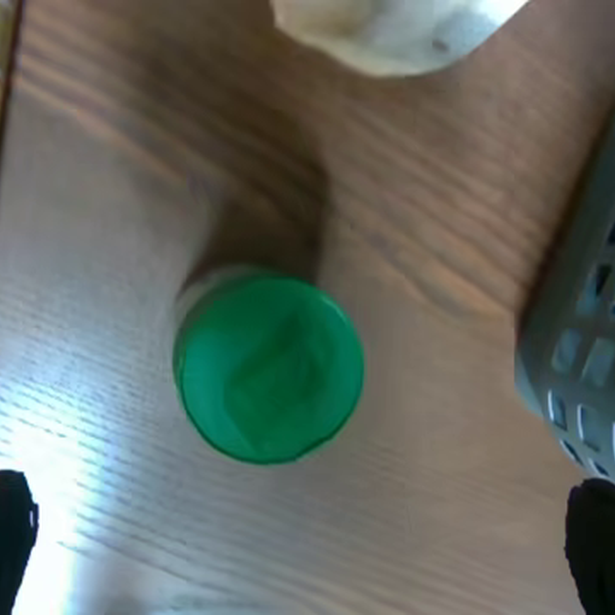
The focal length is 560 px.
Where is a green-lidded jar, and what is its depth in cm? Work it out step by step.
Pixel: (267, 344)
Edge pixels: (269, 272), (269, 463)
Size in the image = 463 − 272 = 191 px
Physical size ≈ 6.7 cm
Depth = focal length × physical size ÷ size in the image = 560 × 6.7 ÷ 191 = 19.6 cm
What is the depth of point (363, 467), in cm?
29.9
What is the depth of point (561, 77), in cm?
29.9
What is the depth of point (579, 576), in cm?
9.0
